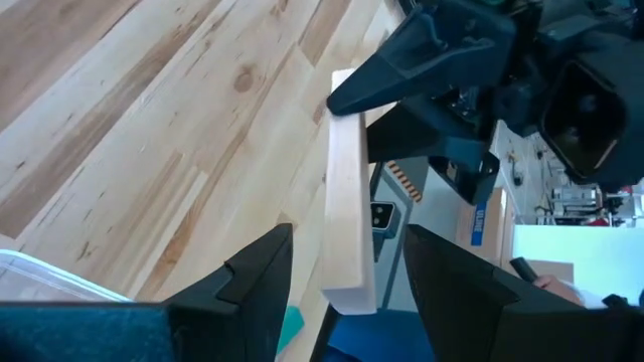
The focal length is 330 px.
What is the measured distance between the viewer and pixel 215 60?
0.324 meters

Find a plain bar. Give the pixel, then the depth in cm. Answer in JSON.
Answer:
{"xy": [343, 205], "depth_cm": 12.4}

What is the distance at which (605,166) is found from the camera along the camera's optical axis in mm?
143

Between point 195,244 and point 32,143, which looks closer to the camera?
point 32,143

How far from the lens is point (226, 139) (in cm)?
32.9

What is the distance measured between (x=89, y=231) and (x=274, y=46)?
0.270 m

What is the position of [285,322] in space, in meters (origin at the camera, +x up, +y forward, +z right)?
(-0.150, 0.353, -0.042)

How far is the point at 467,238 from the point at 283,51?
285.4 cm

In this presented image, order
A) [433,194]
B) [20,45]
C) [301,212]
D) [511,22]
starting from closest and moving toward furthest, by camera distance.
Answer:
[511,22]
[20,45]
[301,212]
[433,194]

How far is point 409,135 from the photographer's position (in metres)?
0.185

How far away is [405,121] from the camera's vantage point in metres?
0.191

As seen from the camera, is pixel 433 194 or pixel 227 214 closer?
pixel 227 214

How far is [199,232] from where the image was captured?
0.301 metres

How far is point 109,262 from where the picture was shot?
24.5 centimetres

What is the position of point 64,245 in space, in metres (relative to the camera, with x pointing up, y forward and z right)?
(-0.043, 0.226, -0.182)

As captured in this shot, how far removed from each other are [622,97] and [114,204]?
0.313 m

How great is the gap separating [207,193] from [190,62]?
124mm

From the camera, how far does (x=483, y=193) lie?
214 millimetres
